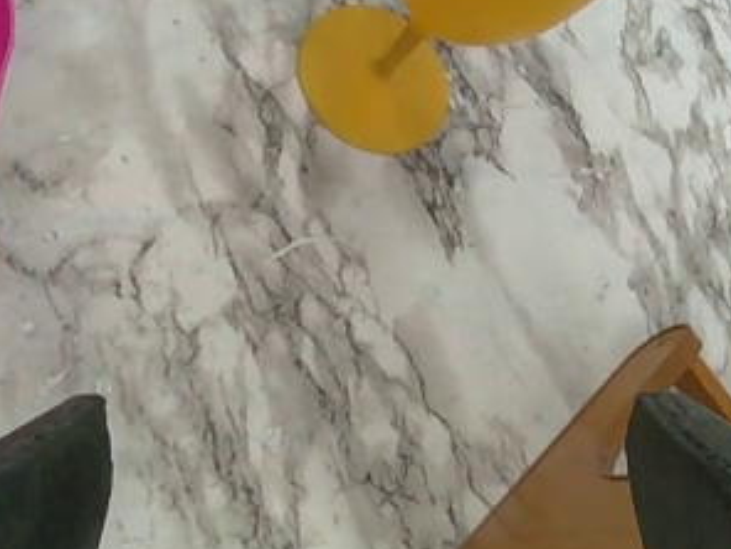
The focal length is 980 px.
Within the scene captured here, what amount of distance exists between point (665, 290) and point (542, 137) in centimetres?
10.0

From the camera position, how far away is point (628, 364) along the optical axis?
456 mm

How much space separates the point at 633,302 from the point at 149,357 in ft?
0.78

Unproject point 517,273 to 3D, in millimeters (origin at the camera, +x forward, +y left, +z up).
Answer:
(455, -72, 0)

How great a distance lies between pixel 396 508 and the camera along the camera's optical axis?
0.40m

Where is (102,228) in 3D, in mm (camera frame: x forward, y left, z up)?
(384, 102, 18)

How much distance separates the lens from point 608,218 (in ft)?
1.59

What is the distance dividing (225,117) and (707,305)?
262 mm

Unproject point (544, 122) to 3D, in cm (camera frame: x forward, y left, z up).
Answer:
(48.6, -9.0, 7.6)

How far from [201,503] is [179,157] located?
0.14 meters

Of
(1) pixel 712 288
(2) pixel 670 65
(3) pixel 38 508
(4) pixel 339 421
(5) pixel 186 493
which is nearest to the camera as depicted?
(3) pixel 38 508

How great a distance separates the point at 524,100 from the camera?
485mm

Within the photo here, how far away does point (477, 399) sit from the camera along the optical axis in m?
0.43

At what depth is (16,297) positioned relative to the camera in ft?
1.20

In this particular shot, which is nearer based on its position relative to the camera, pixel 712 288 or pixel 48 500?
pixel 48 500

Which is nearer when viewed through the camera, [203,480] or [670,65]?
[203,480]

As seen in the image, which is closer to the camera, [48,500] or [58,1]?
[48,500]

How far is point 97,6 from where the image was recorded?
409 millimetres

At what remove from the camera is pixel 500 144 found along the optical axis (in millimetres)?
471

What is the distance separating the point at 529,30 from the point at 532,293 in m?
0.15

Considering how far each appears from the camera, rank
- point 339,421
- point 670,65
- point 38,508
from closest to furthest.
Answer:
1. point 38,508
2. point 339,421
3. point 670,65

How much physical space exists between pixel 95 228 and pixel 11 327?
0.163 ft

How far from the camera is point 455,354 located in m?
0.43
